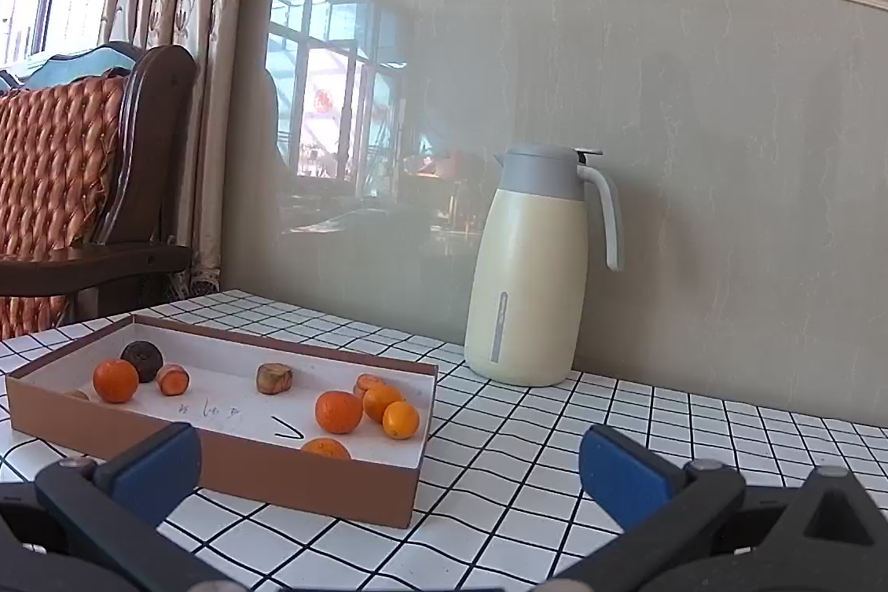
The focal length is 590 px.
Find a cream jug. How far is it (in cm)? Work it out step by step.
Pixel: (528, 266)
Edge pixels: (522, 386), (573, 147)
Size in the image = sqrt((573 - 522)^2 + (386 - 147)^2) = 244 px
Actual size: about 27.4 cm
Depth = focal length * actual size / size in the image = 590 * 27.4 / 244 = 66.3 cm
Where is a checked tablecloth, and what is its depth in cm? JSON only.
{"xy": [681, 422], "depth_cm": 56.8}
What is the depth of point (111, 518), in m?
0.070
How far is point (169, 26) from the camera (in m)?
0.917
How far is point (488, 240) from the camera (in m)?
0.664
